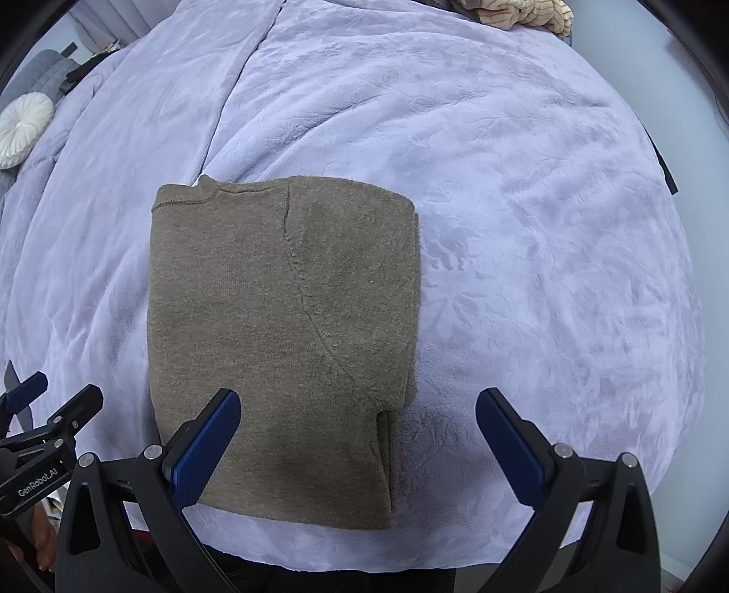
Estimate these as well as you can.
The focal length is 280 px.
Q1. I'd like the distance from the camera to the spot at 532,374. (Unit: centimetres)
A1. It's roughly 19.3 cm from the lens.

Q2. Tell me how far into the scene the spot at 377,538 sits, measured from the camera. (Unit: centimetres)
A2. Close to 17.1 cm.

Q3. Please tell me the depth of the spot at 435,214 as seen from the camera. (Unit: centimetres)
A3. Its depth is about 21.9 cm.

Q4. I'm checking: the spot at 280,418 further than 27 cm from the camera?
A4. no

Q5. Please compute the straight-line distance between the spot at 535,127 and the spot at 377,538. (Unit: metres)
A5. Roughly 0.439 m in a straight line.

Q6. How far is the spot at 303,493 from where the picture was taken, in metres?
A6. I'd estimate 0.153 m.

